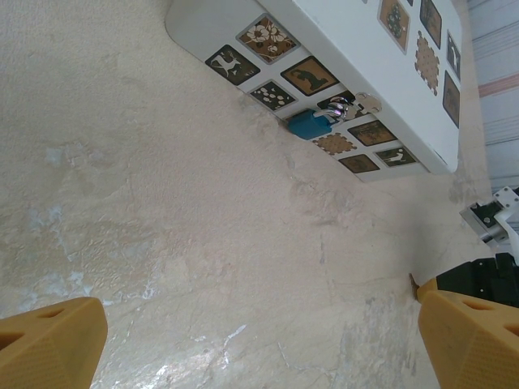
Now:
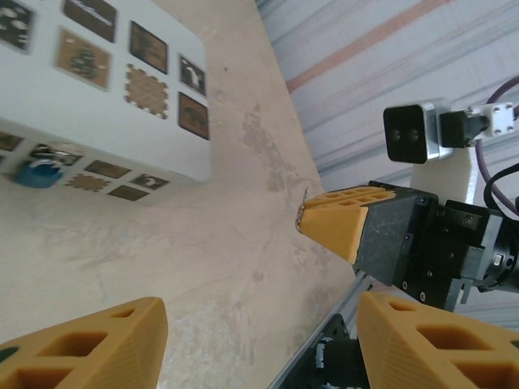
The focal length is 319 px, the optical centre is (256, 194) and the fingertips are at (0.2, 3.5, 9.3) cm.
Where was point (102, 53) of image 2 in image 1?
[405, 14]
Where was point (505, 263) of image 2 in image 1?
out of view
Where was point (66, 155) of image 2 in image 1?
[357, 110]
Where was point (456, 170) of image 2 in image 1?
out of view
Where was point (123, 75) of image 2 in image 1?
[415, 41]
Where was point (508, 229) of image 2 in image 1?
out of view
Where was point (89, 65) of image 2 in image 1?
[397, 24]
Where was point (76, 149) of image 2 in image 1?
[374, 105]
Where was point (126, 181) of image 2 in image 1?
[373, 151]
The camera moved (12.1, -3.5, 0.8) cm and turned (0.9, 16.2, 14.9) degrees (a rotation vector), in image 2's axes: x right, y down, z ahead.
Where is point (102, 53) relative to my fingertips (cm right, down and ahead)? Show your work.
In image 1: (405, 14)
Lens distortion: small
With the camera's turn undone = (405, 14) rotated by (-0.9, -16.2, -14.9) degrees = (260, 13)
Parallax in x = 260 - 102 = 158 px
Pixels from centre = 260 - 256 = 4 px
Depth = (focal length · move right - pixels from centre · move ahead) / parallax = (319 · 12.1 - 4 · 0.8) / 158 = (3859.9 - 3.2) / 158 = 3856.7 / 158 = 24.4 cm
Right of the camera ≈ -12.0 cm
Down from the camera ≈ -11.0 cm
Offset = (right, down, depth) - fingertips = (-12.0, -11.0, 24.4) - (0.2, 3.5, 9.3) = (-12.2, -14.5, 15.1) cm
Between the fingers? no
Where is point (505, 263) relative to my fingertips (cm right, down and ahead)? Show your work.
In image 1: out of view, so can't triangulate
Estimated depth ≈ 20.7 cm
Right of the camera ≈ 16.4 cm
Down from the camera ≈ 4.6 cm
Offset = (right, down, depth) - fingertips = (16.4, 4.6, 20.7) - (0.2, 3.5, 9.3) = (16.2, 1.1, 11.4) cm
Between the fingers? no
